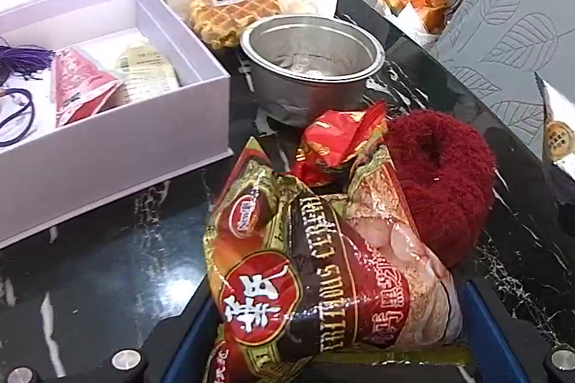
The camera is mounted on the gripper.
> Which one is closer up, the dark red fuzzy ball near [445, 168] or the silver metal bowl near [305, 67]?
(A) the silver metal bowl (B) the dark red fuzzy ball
(B)
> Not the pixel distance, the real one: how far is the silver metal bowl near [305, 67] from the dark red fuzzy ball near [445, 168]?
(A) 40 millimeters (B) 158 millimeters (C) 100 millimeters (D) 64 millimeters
(B)
